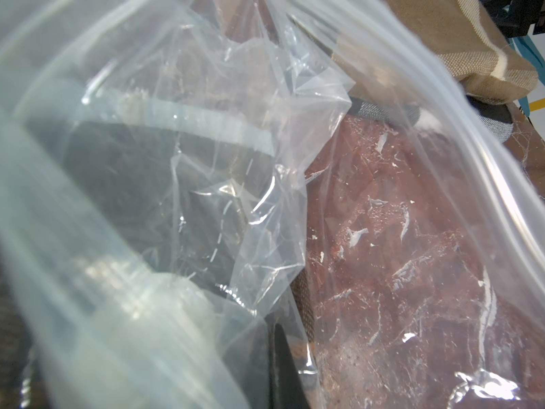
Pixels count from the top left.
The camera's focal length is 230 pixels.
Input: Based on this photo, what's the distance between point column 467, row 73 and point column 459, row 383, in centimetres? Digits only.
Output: 26.3
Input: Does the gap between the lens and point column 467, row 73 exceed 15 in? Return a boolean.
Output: false
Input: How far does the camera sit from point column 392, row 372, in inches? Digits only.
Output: 6.7
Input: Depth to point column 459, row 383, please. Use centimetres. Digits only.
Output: 18.6
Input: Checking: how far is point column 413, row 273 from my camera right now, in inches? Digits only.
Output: 8.1
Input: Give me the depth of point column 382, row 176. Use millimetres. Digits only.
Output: 233
